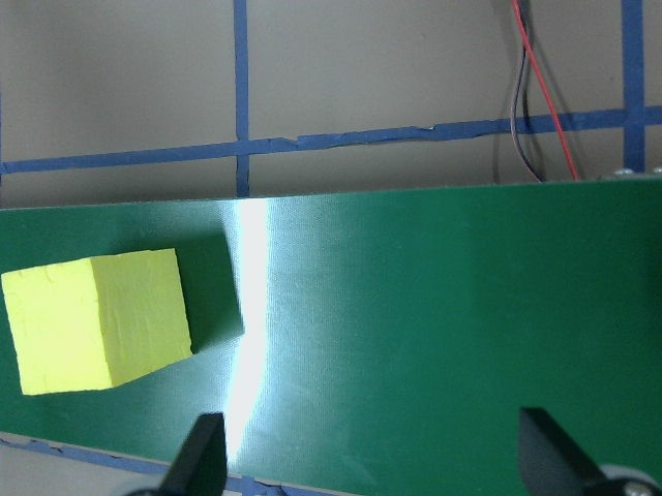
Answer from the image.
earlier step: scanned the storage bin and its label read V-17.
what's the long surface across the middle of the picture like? a shiny green surface
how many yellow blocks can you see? there's one yellow block.
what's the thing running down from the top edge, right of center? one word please wires
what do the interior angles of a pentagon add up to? they add up to 540 degrees.
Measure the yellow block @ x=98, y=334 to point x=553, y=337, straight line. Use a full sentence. The estimated distance from point x=553, y=337 to the yellow block @ x=98, y=334 is 20.8 cm.
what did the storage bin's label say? it said V-17
